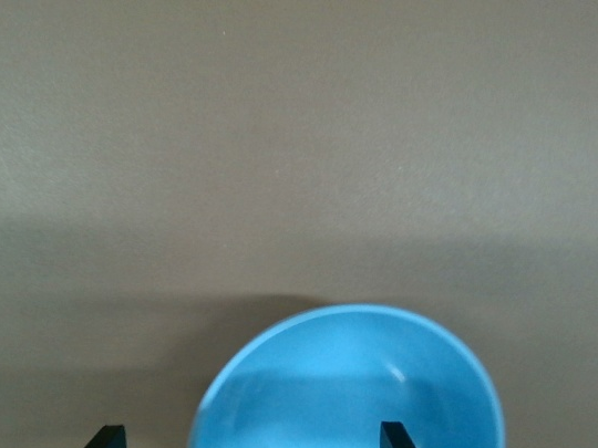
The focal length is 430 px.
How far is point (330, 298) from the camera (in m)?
0.222
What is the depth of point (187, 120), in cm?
20.5
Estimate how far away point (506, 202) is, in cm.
22.5
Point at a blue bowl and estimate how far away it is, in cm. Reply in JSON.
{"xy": [285, 443], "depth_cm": 21.5}
